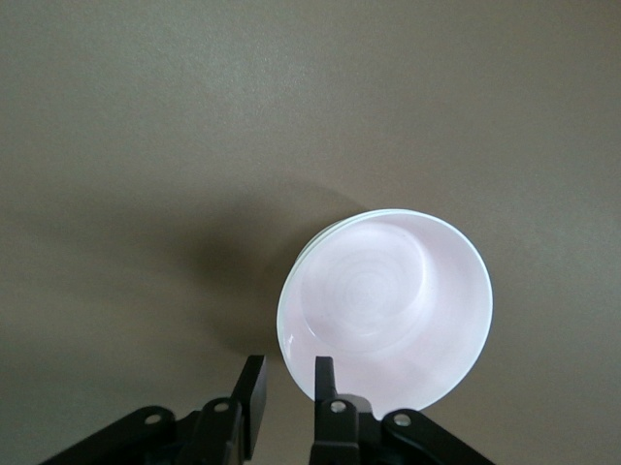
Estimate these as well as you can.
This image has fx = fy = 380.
the spot at (427,303) to the spot at (514,446) straight line (m) = 0.166
z offset the spot at (539,77) from the spot at (207,78) (m) = 0.035
the white bowl seen at (310,253) distance from lens (m) = 0.211
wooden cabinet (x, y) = Not in this picture
